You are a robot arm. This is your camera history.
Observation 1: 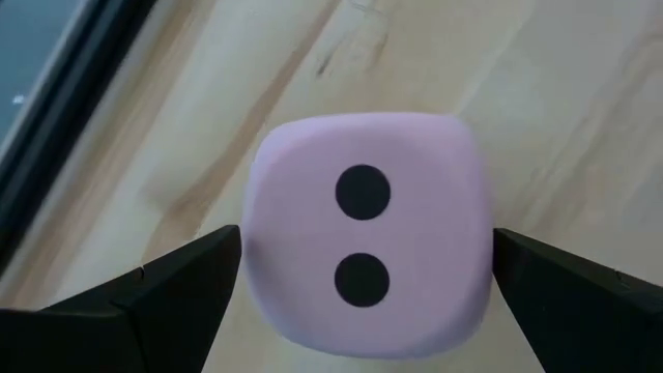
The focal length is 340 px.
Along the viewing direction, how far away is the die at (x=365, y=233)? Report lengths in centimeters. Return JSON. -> {"value_cm": 9.8}
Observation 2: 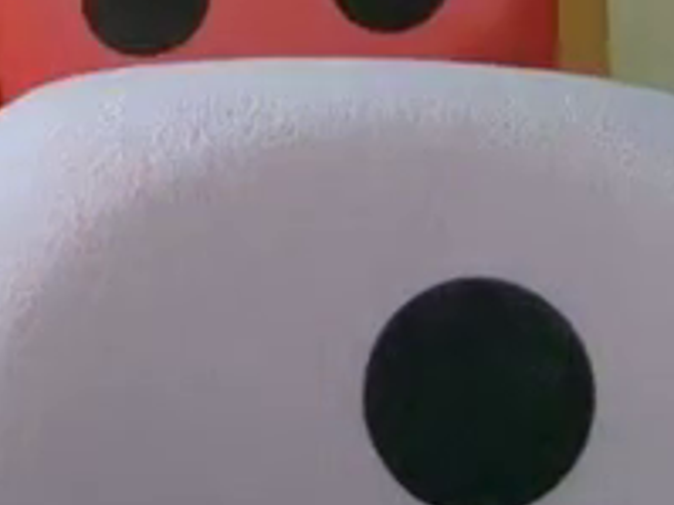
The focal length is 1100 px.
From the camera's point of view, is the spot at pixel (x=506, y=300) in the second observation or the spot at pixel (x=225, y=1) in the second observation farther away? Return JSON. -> {"value": "spot at pixel (x=225, y=1) in the second observation"}
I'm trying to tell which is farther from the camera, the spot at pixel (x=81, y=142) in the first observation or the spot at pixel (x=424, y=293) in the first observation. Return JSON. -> {"value": "spot at pixel (x=81, y=142) in the first observation"}
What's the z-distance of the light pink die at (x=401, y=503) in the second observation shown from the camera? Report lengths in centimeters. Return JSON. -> {"value_cm": 8.3}
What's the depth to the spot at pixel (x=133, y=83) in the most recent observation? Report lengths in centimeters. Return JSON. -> {"value_cm": 8.7}
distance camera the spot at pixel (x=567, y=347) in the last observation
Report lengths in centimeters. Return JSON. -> {"value_cm": 8.4}
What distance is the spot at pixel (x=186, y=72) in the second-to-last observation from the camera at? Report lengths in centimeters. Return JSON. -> {"value_cm": 19.1}
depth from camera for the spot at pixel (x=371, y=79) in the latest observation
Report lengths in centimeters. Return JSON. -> {"value_cm": 8.8}
